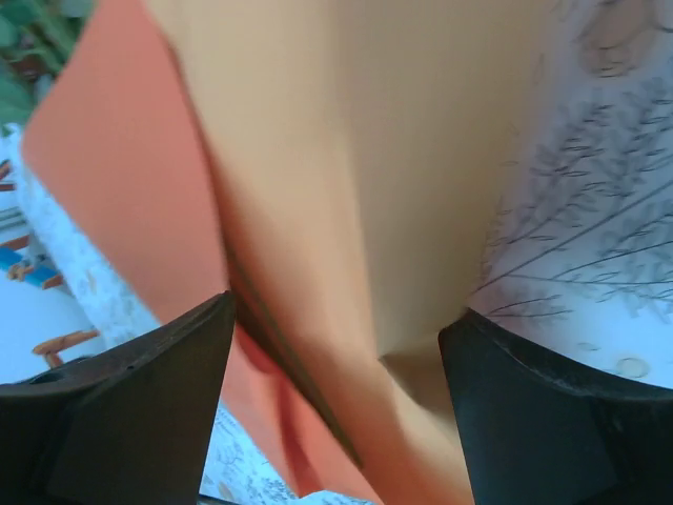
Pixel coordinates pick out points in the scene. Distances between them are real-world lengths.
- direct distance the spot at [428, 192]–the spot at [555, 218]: 2 in
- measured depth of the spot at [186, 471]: 4 in
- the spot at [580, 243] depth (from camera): 5 in
